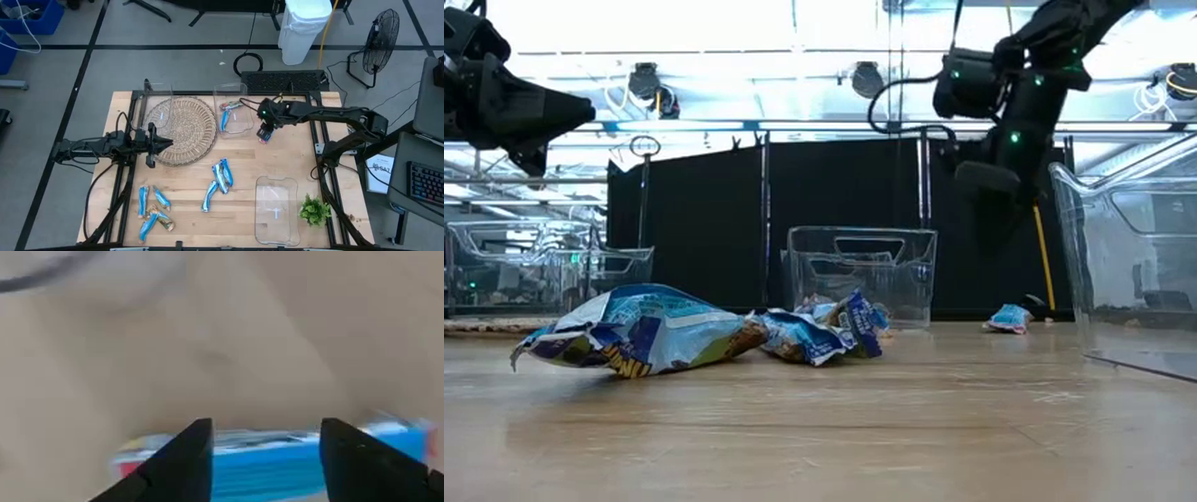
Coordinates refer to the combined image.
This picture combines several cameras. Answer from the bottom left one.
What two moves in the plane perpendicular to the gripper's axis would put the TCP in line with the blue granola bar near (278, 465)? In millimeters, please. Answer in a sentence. Move 9 mm right and 40 mm down to align with the blue granola bar near (278, 465).
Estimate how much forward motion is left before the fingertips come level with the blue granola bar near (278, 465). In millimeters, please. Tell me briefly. 45 mm forward.
